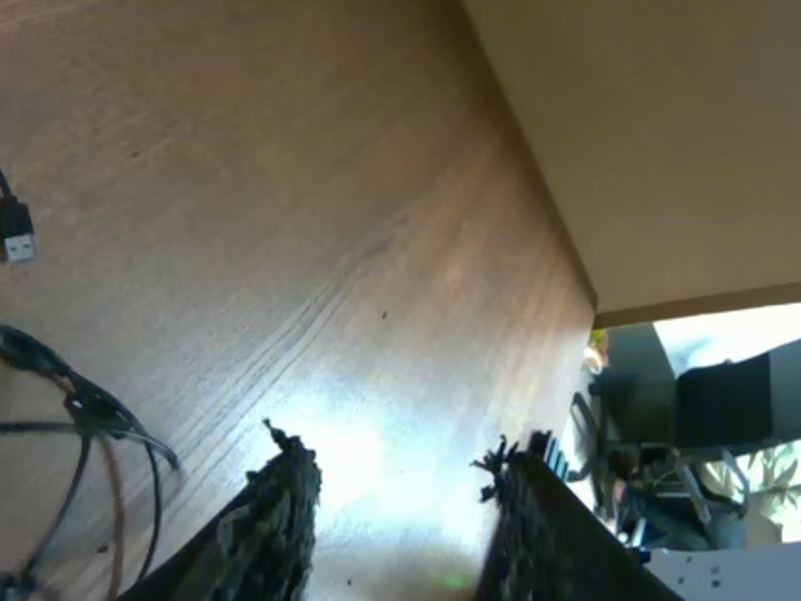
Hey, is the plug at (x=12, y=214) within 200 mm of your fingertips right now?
Nope.

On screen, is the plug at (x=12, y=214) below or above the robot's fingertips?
Above.

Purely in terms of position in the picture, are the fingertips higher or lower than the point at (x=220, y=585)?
Higher.

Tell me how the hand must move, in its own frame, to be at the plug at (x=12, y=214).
215 mm to the left; 47 mm down; 228 mm forward.

